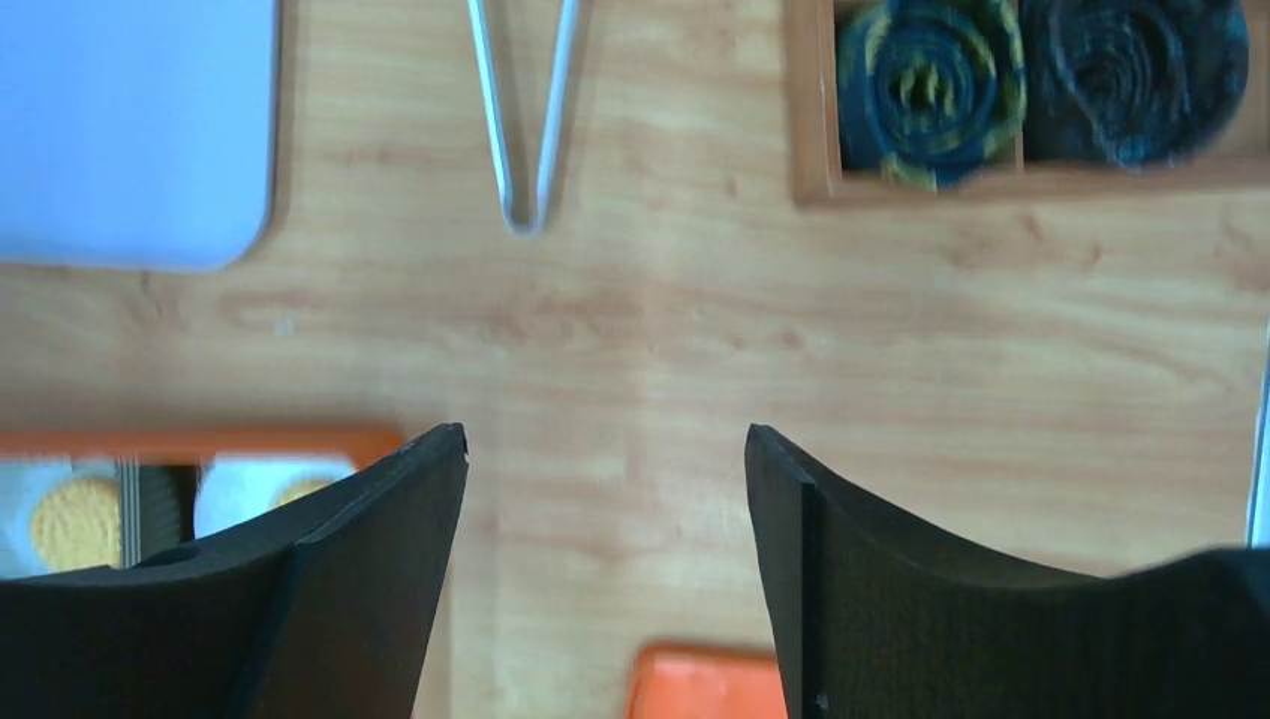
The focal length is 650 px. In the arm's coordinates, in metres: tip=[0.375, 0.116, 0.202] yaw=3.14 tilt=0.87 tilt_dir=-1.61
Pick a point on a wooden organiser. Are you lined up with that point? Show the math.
Wooden organiser: at (1231, 165)
Spot straight below the gripper: (603, 396)
Gap right in the picture ≈ 0.291 m
Gap up in the picture ≈ 0.108 m
Picture right, in the arm's axes = (cos(yaw), sin(yaw)) = (cos(3.14), sin(3.14)) = (-1.000, 0.002)
Picture up, in the arm's axes = (-sin(yaw), cos(yaw)) = (-0.002, -1.000)
Move = gap right · picture right + gap up · picture up = 0.291 · (-1.000, 0.002) + 0.108 · (-0.002, -1.000) = (-0.291, -0.107) m
New position = tip + move = (0.375, 0.116) + (-0.291, -0.107) = (0.084, 0.009) m
Length of the move = √((-0.291)² + (-0.107)²) = 0.310 m
Lined up (within 0.02 m)? 0.310 ≥ 0.02, so no
